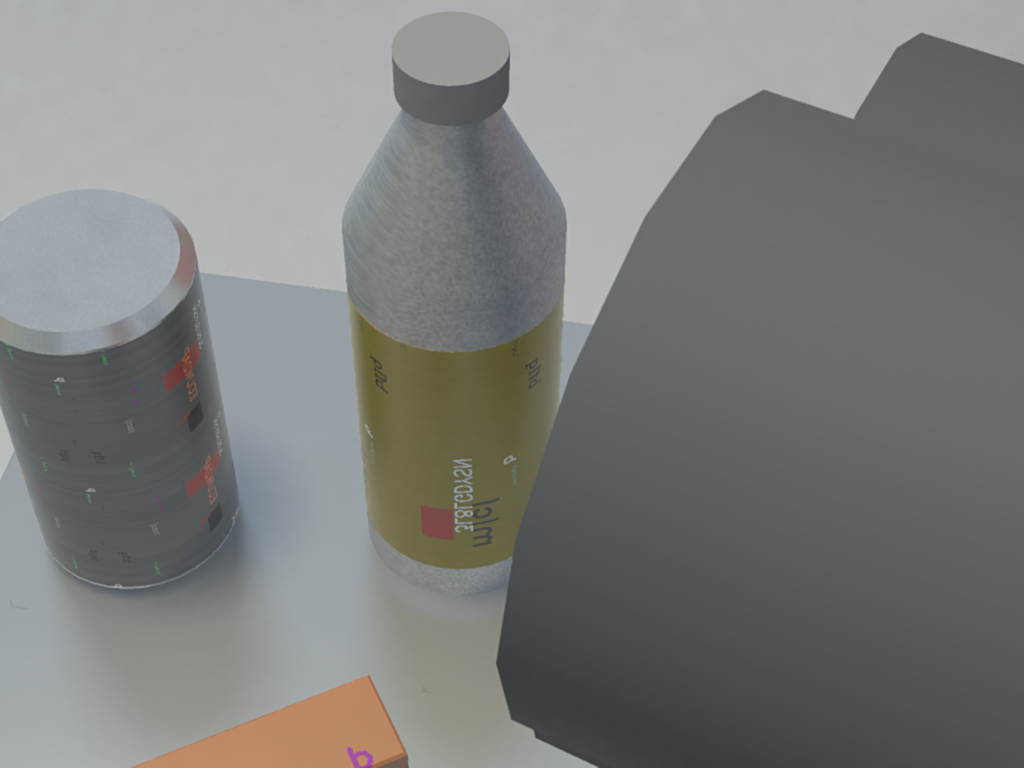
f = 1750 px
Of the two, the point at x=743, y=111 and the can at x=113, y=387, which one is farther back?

the can at x=113, y=387

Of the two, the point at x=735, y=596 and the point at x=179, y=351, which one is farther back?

the point at x=179, y=351

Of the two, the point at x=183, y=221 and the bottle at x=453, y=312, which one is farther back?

the point at x=183, y=221

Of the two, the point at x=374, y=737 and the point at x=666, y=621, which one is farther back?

the point at x=374, y=737

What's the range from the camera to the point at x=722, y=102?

206.7cm

